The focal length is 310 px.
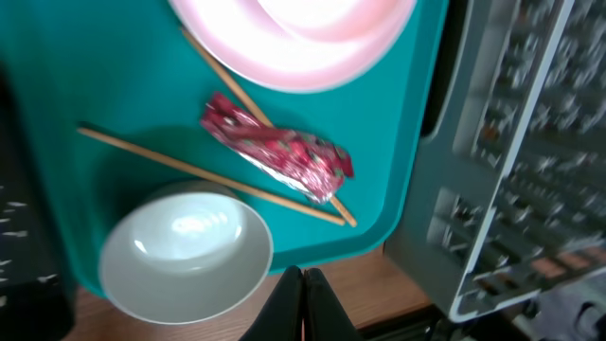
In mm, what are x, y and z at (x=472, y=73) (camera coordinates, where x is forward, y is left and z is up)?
(248, -137, 80)

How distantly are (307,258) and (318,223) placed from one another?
3.8cm

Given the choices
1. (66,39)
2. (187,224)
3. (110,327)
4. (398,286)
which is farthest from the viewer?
(398,286)

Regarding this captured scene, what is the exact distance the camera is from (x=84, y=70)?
19.4 centimetres

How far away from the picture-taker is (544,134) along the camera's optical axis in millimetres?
355

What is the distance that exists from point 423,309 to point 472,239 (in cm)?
24.6

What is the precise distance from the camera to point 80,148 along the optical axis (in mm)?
210

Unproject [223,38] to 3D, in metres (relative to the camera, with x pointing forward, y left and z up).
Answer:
(0.199, 0.052, 0.086)

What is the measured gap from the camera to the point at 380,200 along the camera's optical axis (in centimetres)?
33.6

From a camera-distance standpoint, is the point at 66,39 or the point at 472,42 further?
the point at 472,42

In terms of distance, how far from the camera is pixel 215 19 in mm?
193

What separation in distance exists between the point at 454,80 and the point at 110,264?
0.984 feet

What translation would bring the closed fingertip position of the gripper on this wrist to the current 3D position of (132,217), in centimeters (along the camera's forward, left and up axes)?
(9.8, 10.8, 0.5)

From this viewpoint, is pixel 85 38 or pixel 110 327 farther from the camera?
pixel 110 327

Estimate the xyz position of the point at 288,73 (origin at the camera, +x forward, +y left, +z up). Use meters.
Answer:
(0.225, 0.012, 0.072)

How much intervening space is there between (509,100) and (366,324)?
0.34 m

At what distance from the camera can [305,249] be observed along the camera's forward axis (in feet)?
1.05

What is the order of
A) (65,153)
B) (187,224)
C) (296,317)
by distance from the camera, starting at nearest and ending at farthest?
(296,317) < (65,153) < (187,224)

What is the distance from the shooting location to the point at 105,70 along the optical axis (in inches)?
7.80

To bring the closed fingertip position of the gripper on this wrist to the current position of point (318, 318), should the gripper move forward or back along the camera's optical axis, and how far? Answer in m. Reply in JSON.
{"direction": "back", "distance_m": 0.033}

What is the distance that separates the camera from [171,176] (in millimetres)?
241

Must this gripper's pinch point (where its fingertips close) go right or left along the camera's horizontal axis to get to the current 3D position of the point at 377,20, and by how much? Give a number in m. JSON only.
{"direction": "right", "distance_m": 0.050}

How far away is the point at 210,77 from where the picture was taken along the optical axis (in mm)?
222

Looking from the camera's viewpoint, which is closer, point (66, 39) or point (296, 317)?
point (296, 317)

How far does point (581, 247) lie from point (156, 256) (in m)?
0.50

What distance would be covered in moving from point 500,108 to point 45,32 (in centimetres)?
30.9

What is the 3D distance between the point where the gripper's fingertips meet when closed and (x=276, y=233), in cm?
21.1
